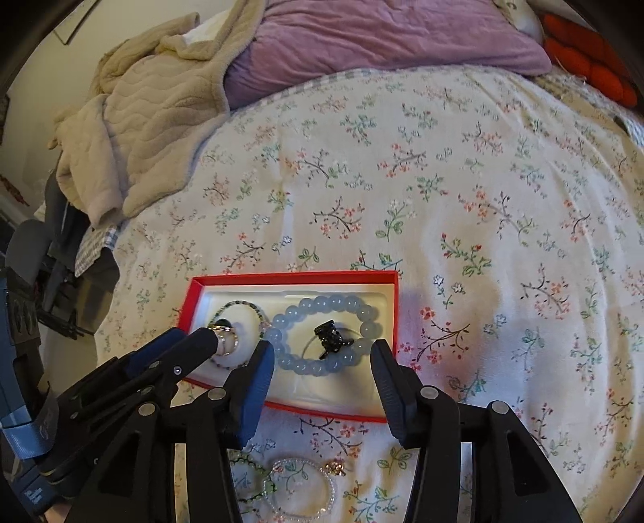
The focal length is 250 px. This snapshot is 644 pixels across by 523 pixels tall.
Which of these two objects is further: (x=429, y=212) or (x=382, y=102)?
(x=382, y=102)

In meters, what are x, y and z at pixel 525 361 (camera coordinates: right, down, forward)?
(0.152, 0.059, 0.134)

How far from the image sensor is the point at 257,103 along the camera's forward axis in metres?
0.416

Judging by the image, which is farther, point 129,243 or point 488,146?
point 129,243

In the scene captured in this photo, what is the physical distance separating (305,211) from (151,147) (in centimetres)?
49.1

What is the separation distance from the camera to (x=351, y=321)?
164 millimetres

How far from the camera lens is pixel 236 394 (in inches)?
3.07

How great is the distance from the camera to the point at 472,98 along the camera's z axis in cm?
22.8

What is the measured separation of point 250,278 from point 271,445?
0.469 feet

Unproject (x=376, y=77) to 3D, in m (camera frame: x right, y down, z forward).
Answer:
(0.089, -0.342, 0.303)

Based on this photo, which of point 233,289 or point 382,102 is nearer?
point 233,289

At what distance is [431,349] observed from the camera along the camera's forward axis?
0.174 metres

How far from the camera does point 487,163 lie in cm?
21.1

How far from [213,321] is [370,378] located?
0.465 feet

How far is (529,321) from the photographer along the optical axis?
0.145 meters

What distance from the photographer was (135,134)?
43.5 cm

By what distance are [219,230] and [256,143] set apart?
0.147 m
